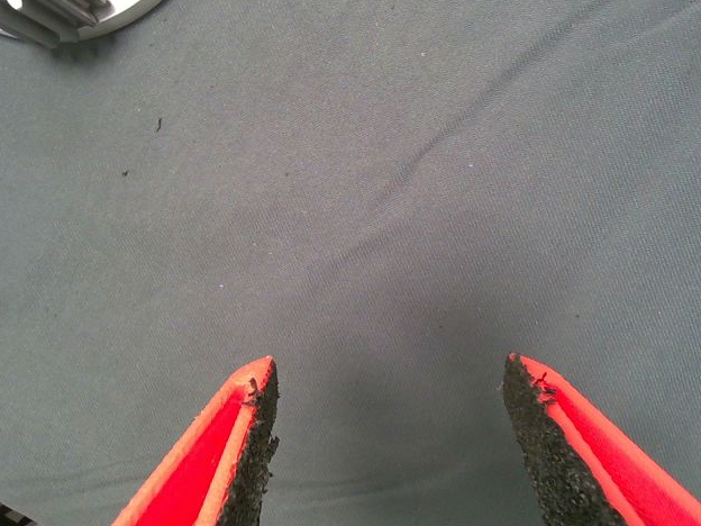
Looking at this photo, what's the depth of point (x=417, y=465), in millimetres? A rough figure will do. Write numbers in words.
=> One hundred sixty-seven millimetres
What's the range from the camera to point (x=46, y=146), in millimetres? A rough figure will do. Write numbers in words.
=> One hundred sixty-three millimetres
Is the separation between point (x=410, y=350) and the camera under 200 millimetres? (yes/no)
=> Yes
